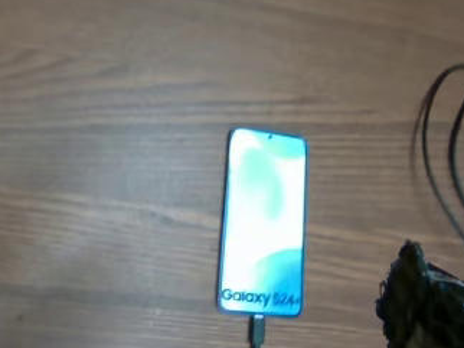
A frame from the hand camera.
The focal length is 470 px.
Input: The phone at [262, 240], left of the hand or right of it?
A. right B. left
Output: A
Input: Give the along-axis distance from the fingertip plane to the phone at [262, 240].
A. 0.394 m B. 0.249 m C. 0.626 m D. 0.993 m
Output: B
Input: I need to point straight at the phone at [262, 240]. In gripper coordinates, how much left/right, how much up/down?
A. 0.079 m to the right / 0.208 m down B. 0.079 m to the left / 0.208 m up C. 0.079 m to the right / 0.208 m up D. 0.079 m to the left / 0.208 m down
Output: A
